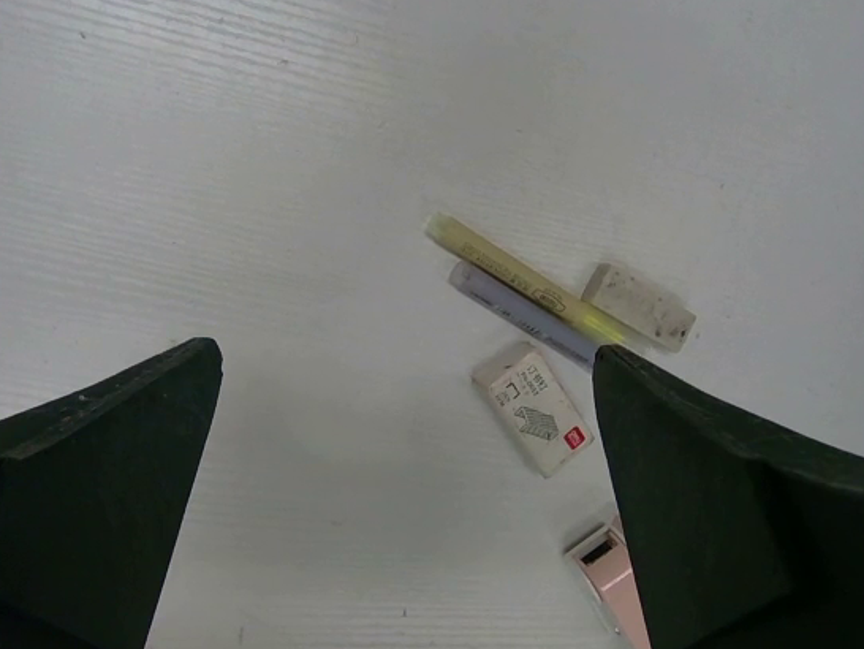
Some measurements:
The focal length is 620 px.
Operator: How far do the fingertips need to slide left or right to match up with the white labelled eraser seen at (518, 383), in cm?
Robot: My estimate is 4.5 centimeters right.
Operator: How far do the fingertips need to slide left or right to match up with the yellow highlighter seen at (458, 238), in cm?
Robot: My estimate is 1.9 centimeters right.
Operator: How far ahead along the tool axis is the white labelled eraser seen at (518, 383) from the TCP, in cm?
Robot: Roughly 5.4 centimeters ahead of the tips.
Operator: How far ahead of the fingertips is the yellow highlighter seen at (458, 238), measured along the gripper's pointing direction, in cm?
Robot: Around 9.8 centimeters forward.
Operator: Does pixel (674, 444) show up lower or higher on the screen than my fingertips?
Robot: In the picture, pixel (674, 444) appears lower than the fingertips.
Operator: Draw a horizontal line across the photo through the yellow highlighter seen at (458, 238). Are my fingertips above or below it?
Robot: The fingertips appear below the yellow highlighter seen at (458, 238) in the photo.
